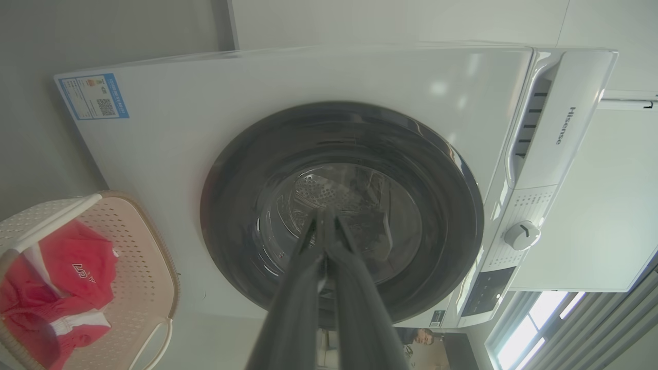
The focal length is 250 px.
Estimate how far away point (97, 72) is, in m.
0.370
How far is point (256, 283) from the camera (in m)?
0.515
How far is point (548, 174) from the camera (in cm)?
39.6
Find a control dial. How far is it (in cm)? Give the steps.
Location: (522, 235)
Endpoints: (511, 246), (533, 224)
Size in pixels = sqrt((533 - 511)**2 + (246 - 224)**2) = 31 px
Real size ~ 5.5 cm
Depth = focal length * real size / size in pixels = 250 * 5.5 / 31 = 44.4 cm
